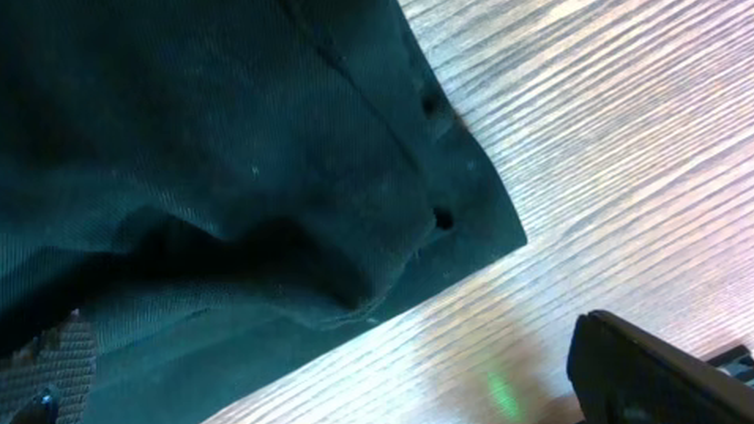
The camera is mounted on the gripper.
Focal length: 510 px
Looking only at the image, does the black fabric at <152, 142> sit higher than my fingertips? Yes
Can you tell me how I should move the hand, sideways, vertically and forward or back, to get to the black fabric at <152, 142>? Left: 1.9in / up: 0.7in / forward: 2.0in
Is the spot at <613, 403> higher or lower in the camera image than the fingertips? Lower
